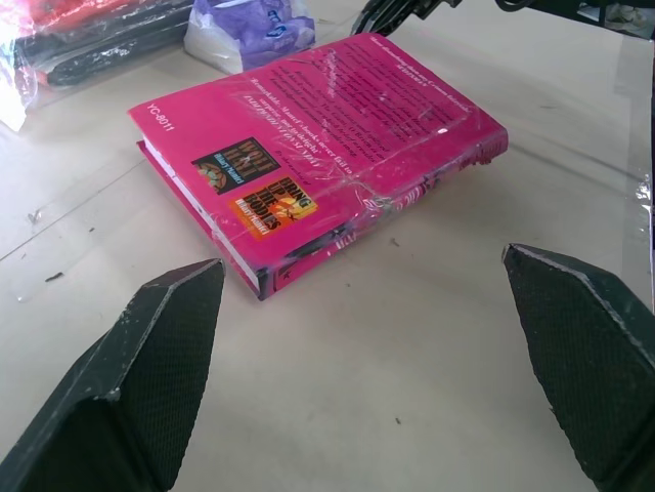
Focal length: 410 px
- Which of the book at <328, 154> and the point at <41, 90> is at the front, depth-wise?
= book at <328, 154>
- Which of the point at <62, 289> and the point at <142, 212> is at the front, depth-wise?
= point at <62, 289>
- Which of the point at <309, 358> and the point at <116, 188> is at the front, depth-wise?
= point at <309, 358>
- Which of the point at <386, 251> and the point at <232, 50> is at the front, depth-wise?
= point at <386, 251>
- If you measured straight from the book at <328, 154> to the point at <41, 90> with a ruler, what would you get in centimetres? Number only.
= 24.9
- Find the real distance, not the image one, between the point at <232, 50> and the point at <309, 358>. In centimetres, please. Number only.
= 30.8
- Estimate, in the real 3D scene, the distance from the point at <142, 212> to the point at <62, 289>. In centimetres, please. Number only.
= 6.2
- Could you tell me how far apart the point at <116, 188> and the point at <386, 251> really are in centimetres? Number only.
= 17.7
